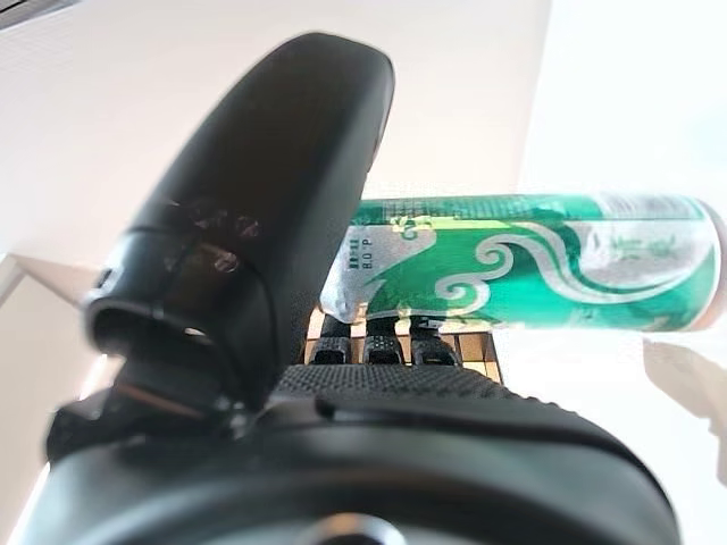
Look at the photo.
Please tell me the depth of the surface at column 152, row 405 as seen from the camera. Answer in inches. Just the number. 2.1
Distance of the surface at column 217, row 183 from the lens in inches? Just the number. 2.2
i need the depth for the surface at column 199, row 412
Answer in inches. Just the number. 2.1
